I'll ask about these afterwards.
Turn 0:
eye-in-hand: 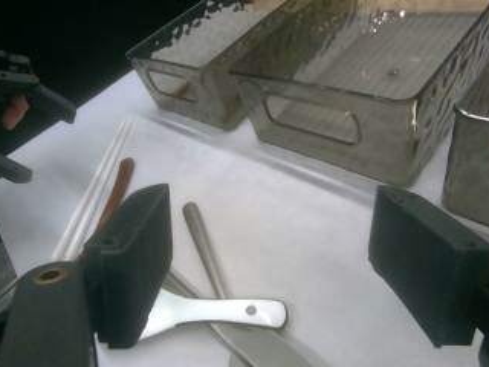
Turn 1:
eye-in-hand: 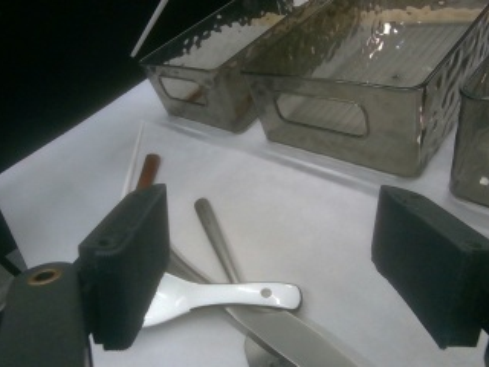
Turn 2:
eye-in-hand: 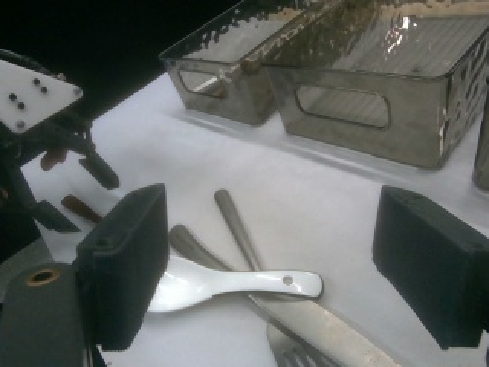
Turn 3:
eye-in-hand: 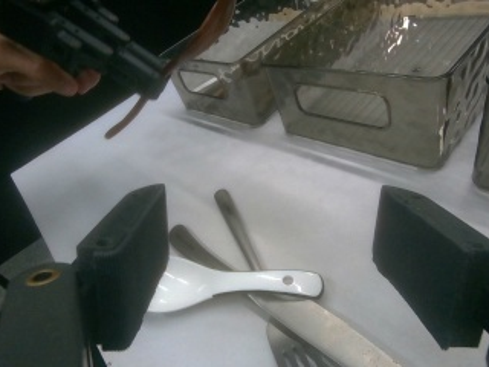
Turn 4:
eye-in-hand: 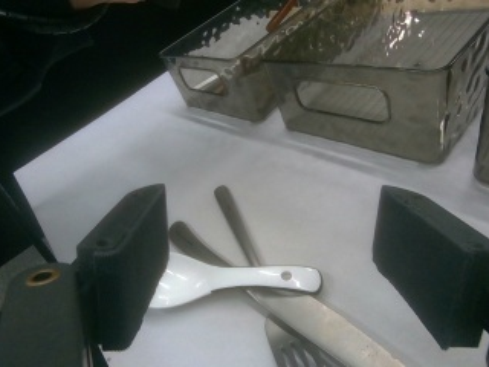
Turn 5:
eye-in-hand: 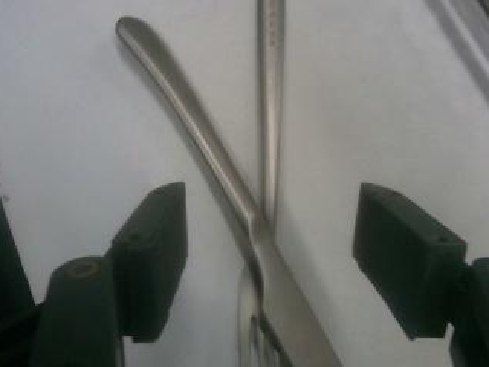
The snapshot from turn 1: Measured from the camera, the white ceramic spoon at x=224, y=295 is 20 cm away.
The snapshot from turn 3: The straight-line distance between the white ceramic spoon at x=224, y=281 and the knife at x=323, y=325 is 7 cm.
